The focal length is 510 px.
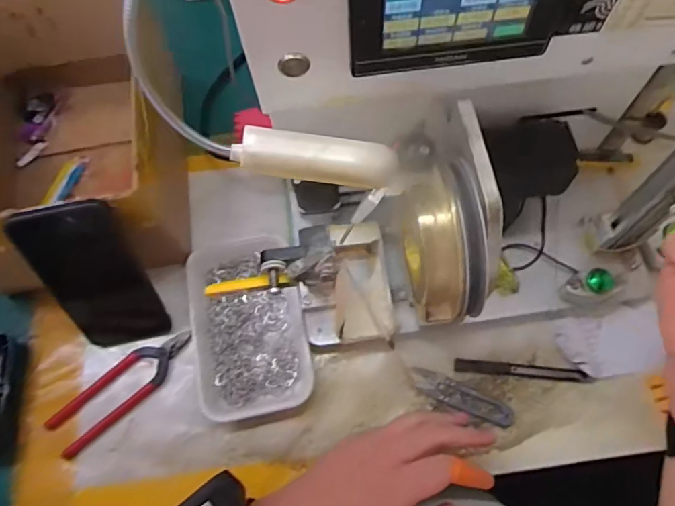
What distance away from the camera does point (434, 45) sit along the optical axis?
0.328 metres

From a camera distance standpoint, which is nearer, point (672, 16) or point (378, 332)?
point (672, 16)

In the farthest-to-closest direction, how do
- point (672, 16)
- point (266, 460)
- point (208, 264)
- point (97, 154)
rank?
1. point (97, 154)
2. point (208, 264)
3. point (266, 460)
4. point (672, 16)

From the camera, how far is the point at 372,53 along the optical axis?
32.8 cm

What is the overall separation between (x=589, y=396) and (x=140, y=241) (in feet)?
1.441

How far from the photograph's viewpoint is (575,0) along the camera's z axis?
30.6 centimetres

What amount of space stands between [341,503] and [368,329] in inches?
5.80

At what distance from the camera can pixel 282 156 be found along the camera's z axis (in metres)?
0.262

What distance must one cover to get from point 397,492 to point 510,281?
22.2 centimetres

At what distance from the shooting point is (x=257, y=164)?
0.866ft

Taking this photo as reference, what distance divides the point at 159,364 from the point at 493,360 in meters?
0.319

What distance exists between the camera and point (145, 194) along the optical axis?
1.455ft

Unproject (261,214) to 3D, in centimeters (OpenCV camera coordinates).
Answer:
(-8.1, -4.1, 54.5)

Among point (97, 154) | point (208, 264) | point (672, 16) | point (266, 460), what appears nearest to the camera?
point (672, 16)

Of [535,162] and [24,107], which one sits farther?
[24,107]

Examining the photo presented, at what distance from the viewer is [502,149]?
48.4 centimetres

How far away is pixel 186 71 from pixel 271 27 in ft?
1.152

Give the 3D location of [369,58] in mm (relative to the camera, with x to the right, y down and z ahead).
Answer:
(21, -128, 331)

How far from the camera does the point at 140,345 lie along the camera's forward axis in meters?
0.500

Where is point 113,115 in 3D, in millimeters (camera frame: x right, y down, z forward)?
(-290, -179, 671)

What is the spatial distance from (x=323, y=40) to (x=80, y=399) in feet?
1.267

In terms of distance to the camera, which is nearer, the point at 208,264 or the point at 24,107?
the point at 208,264

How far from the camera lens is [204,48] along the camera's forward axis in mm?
605
